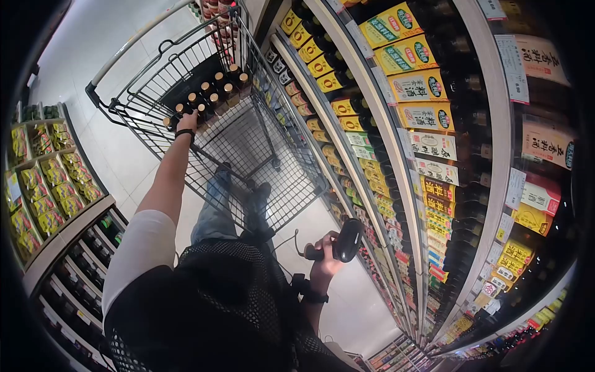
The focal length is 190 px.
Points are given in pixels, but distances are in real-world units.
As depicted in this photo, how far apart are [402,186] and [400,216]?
0.29m

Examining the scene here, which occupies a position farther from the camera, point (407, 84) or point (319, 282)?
point (319, 282)

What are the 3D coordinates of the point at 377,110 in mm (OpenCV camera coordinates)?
(195, -171, 404)

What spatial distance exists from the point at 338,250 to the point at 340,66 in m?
0.49

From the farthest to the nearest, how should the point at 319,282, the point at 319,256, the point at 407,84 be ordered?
the point at 319,256 → the point at 319,282 → the point at 407,84

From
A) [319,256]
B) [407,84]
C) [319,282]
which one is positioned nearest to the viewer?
[407,84]

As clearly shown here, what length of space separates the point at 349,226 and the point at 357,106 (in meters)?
0.36

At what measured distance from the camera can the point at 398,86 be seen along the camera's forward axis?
1.079 ft

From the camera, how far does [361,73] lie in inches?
14.07

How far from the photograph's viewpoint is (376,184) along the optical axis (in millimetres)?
733

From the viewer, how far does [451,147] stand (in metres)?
0.29

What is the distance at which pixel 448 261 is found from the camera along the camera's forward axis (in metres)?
0.52

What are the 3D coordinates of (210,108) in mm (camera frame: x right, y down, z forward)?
(-329, -288, 651)

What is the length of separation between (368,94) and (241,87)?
512 mm

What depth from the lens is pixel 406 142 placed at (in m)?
0.42

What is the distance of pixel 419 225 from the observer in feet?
1.88

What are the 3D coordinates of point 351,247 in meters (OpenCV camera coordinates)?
(0.125, 0.143, 0.395)

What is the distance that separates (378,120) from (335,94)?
288 millimetres

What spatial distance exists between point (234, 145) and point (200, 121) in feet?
0.82

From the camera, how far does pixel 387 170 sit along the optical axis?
2.074 feet

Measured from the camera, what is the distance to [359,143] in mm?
643

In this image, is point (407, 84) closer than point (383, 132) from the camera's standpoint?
Yes
